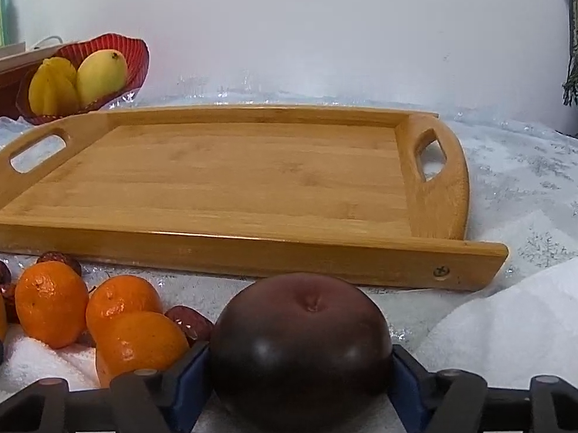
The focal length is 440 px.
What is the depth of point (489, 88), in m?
0.678
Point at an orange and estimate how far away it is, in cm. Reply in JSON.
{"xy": [51, 296], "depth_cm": 17.0}
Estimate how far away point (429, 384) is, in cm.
10.0
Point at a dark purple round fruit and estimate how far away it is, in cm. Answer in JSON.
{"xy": [299, 346], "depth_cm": 11.5}
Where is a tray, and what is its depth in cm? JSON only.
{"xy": [205, 189], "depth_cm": 29.3}
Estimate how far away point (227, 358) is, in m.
0.120
